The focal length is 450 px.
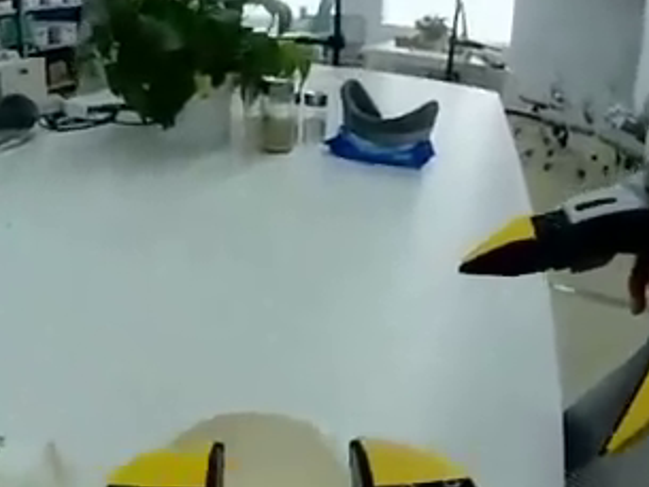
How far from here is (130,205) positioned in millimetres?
535

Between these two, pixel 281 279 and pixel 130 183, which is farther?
pixel 130 183

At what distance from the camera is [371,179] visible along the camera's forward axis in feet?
2.18

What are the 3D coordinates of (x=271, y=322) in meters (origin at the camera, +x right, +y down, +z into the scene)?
(-0.043, 0.064, 0.363)

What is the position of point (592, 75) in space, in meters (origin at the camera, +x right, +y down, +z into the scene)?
(3.136, -1.882, 4.270)

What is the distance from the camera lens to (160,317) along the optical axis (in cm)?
35.4

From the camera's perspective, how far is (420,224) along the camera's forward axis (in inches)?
21.30

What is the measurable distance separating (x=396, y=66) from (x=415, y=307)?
3.32 m

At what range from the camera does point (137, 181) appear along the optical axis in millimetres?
600

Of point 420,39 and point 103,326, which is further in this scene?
point 420,39

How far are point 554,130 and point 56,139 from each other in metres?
4.31

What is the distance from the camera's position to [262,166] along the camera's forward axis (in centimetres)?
67.8

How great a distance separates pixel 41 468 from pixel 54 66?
18.691 ft

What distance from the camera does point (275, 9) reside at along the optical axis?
65.8 cm

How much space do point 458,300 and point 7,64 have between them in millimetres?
3104

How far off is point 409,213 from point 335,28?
179.1 cm

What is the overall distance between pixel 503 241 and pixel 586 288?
2097 mm

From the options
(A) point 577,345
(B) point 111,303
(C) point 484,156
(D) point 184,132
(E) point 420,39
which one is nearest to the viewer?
(B) point 111,303

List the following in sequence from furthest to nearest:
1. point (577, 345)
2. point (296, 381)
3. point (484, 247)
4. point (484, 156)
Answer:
1. point (577, 345)
2. point (484, 156)
3. point (296, 381)
4. point (484, 247)

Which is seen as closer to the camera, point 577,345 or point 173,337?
point 173,337

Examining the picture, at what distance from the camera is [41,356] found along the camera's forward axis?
0.29 metres

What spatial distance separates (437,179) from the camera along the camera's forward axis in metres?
0.69

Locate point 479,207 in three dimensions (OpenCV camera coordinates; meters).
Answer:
(0.218, -0.049, 0.604)
